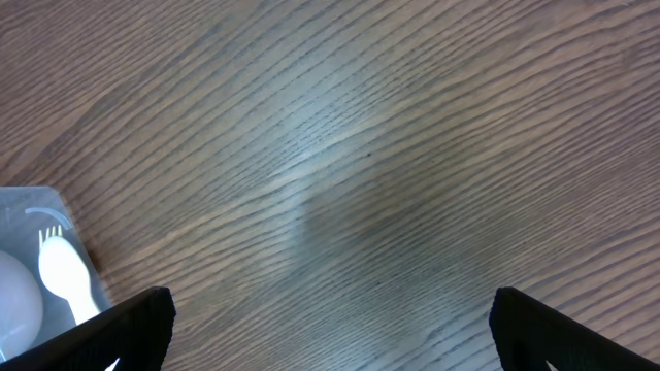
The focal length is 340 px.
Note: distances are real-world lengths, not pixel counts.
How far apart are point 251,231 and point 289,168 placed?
0.189 ft

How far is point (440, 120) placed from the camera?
0.244 m

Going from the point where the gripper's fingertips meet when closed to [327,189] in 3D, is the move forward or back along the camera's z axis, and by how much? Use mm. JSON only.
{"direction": "forward", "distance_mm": 159}

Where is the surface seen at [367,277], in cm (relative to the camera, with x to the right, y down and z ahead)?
(3.1, 7.2, 25.6)

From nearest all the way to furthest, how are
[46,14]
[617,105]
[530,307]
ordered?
[530,307] < [617,105] < [46,14]

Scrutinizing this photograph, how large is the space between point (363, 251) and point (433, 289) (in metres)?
0.060

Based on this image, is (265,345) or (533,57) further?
(265,345)

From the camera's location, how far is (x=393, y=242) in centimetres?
25.3

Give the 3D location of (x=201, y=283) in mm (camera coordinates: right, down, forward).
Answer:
(-100, 80, 266)

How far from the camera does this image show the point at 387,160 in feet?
0.816

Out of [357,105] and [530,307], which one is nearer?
[530,307]

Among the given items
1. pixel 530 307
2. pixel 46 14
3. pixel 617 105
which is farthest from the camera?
pixel 46 14

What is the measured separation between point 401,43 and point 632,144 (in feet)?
0.590

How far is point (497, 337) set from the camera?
9.2 centimetres

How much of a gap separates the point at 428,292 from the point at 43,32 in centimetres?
36.1

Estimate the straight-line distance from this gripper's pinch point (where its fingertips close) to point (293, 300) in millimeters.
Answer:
178

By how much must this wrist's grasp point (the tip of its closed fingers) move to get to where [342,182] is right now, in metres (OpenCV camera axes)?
(0.012, -0.036, 0.157)

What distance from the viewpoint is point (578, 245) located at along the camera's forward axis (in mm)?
244

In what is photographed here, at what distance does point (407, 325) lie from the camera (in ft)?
0.841

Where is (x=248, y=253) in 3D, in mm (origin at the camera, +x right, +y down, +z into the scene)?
(-62, 54, 261)

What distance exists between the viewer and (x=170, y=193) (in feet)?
0.861

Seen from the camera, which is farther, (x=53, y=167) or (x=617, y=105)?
(x=53, y=167)

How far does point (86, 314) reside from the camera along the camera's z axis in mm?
264

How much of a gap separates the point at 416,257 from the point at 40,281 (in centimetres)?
29.5

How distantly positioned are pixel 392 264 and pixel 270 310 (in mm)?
102

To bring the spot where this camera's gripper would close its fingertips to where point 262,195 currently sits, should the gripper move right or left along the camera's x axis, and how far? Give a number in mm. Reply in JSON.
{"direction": "left", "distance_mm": 49}

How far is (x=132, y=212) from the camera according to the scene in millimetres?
266
